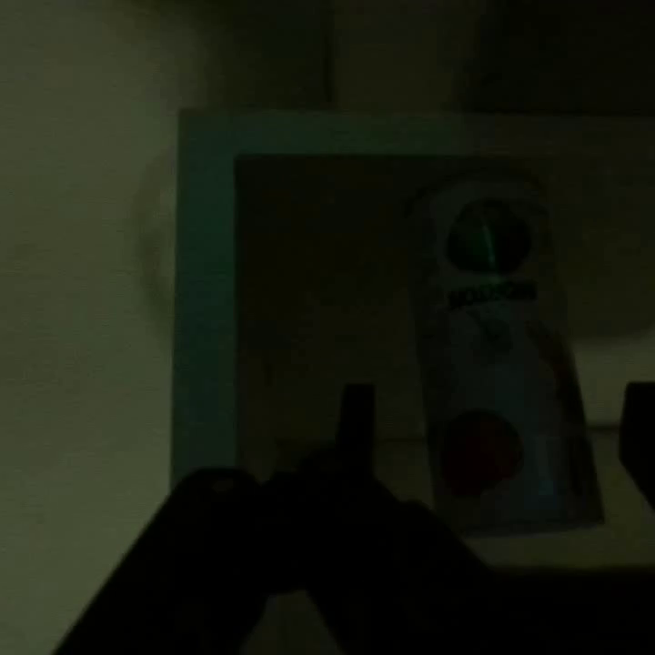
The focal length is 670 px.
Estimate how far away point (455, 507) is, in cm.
15.4
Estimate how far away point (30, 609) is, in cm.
47.9
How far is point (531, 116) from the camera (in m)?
0.174
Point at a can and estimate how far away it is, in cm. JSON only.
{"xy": [513, 474], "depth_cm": 14.9}
